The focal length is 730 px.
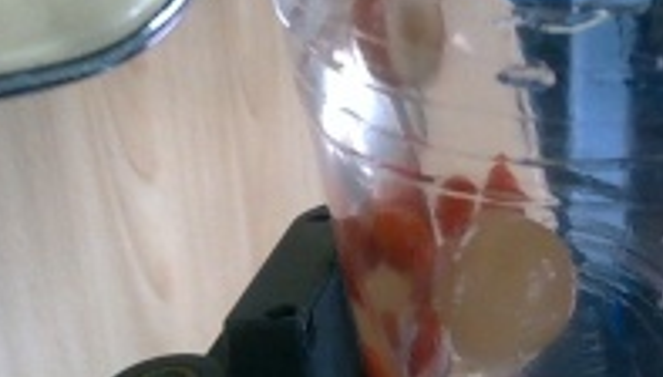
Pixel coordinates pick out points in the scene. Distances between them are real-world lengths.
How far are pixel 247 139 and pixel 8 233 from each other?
11.4 centimetres

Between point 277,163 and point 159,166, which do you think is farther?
point 277,163

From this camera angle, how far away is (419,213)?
0.066 metres

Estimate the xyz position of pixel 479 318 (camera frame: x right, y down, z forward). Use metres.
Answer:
(0.014, 0.013, 0.069)

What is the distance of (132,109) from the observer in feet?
0.977

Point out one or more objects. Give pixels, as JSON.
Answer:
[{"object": "clear plastic cup", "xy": [570, 136]}]

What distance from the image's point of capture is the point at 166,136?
1.020 feet

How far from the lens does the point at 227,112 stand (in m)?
0.336

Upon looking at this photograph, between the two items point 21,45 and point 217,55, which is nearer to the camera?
point 21,45

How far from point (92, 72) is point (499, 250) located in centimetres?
9.1

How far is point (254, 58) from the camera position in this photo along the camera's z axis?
1.141ft

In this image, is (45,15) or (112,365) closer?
(45,15)

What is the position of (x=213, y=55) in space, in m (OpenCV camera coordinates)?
(-0.048, -0.056, 0.328)

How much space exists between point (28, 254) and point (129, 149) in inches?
2.10

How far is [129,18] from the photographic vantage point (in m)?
0.140

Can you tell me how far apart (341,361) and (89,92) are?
0.225 meters

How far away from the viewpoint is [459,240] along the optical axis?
0.215 ft

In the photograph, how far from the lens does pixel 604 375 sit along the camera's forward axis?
0.069 meters
